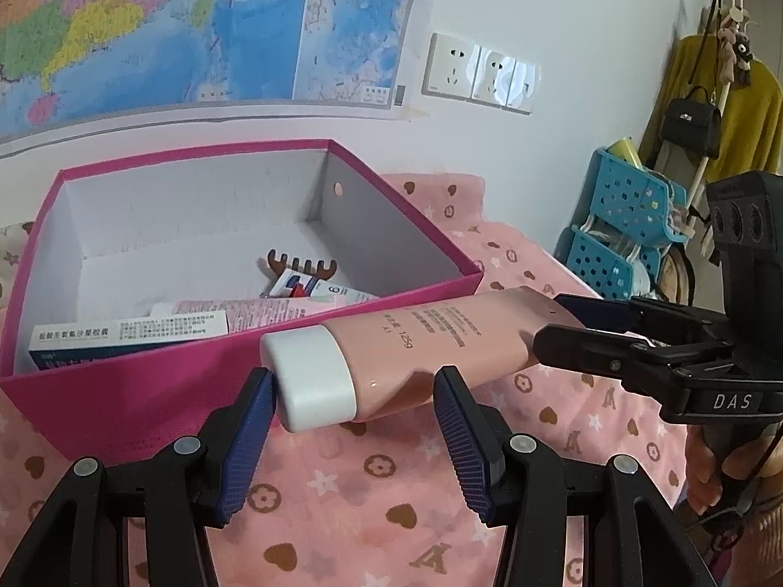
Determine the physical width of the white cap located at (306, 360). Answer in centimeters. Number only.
2.3
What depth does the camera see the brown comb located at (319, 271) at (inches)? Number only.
13.6
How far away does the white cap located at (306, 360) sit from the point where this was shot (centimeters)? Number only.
11.6
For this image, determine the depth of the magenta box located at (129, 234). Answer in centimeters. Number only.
32.8
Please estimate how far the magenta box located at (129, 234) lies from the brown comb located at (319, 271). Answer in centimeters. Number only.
20.9
